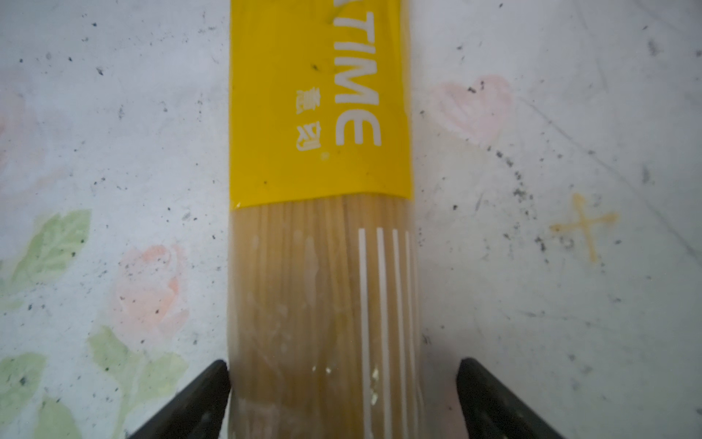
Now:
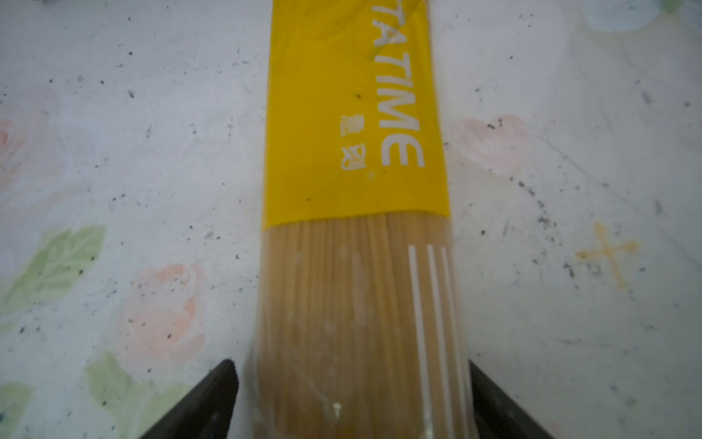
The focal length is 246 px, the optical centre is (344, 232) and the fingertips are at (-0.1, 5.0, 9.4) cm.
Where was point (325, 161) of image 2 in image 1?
[281, 142]
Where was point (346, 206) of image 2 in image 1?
[300, 189]
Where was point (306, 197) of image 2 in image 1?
[263, 180]
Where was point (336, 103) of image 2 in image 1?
[292, 76]
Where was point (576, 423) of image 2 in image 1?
[531, 389]
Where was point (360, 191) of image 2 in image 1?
[314, 173]
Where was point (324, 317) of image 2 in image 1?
[279, 298]
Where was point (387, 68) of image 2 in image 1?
[347, 32]
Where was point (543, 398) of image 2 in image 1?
[502, 366]
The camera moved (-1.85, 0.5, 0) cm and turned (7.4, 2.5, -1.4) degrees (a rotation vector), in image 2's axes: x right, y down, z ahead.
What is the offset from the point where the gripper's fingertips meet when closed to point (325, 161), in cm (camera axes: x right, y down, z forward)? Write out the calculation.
Same point in image 1: (281, 142)
Lens distortion: small
Corrected for the turn = (281, 142) rotated by (-7.4, -2.5, 1.4) degrees = (274, 174)
Disparity in x = 274 − 325 = -51 px
Pixels from centre = 274 − 344 = -70 px
Depth = (focal length × move right − pixels from centre × move ahead) ÷ disparity = (246 × (-1.85) − (-70) × 0) ÷ (-51) = (-455.1 − 0) ÷ (-51) = -455.1 ÷ (-51) = 8.9 cm
Right of the camera ≈ -0.7 cm
Down from the camera ≈ -2.4 cm
From the fingertips = (right, down, depth) − fingertips = (-0.7, -2.4, 8.9) − (-0.1, 5.0, 9.4) = (-0.6, -7.4, -0.5) cm
Would closing now pinch that exact spot? no
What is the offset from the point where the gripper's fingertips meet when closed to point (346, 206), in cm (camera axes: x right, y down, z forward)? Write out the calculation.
Same point in image 1: (300, 189)
Lens distortion: small
Corrected for the turn = (300, 189) rotated by (-7.4, -2.5, 1.4) degrees = (290, 220)
Disparity in x = 290 − 346 = -56 px
Pixels from centre = 290 − 344 = -54 px
Depth = (focal length × move right − pixels from centre × move ahead) ÷ disparity = (246 × (-1.85) − (-54) × 0) ÷ (-56) = (-455.1 − 0) ÷ (-56) = -455.1 ÷ (-56) = 8.1 cm
Right of the camera = (x − centre x) × depth ÷ focal length = (346 − 344) × 8.1 ÷ 246 = 0.1 cm
Down from the camera = (y − centre y) × depth ÷ focal length = (206 − 232) × 8.1 ÷ 246 = -0.9 cm
From the fingertips = (right, down, depth) − fingertips = (0.1, -0.9, 8.1) − (-0.1, 5.0, 9.4) = (0.2, -5.9, -1.3) cm
Would closing now pinch that exact spot? no
